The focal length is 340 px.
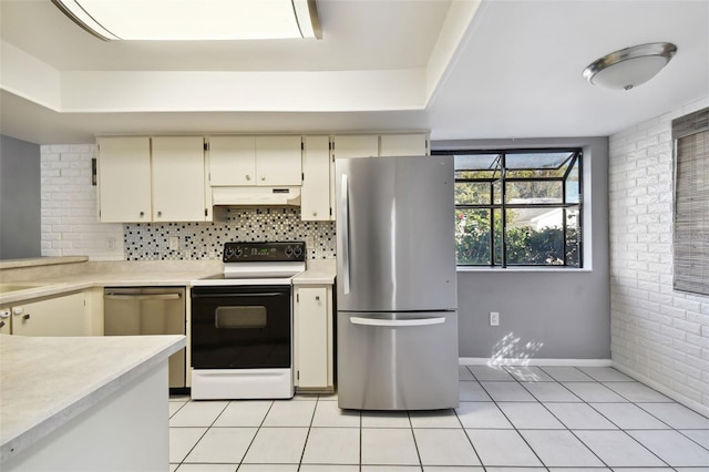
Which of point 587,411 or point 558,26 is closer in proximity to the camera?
point 558,26

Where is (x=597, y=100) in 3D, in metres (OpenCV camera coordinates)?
(1.60, -0.89, 2.26)

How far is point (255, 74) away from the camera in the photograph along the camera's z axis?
233 cm

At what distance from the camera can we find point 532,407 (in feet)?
7.64

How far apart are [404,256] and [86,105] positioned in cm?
236

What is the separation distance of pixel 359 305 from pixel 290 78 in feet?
5.25

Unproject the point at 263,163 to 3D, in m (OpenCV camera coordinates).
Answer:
(-0.74, -0.59, 2.76)

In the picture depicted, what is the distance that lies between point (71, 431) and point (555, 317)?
3.42 metres

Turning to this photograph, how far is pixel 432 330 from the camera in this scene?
7.33ft

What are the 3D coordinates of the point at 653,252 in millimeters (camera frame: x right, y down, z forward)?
(2269, 122, 2604)

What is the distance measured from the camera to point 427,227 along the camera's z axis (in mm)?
2225

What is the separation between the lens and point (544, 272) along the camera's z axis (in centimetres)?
311

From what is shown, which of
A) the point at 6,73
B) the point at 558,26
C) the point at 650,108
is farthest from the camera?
the point at 650,108

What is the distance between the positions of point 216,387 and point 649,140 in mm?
3731

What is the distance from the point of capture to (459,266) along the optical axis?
328 centimetres

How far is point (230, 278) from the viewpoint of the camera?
2.54 m

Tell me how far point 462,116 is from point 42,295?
3.03 m

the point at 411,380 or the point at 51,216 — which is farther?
the point at 51,216

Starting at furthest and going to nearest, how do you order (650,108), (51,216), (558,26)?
1. (51,216)
2. (650,108)
3. (558,26)

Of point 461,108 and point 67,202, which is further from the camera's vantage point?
point 67,202

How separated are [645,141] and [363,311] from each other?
2.57m

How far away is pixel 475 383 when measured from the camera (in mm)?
2721

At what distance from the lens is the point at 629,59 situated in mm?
1650
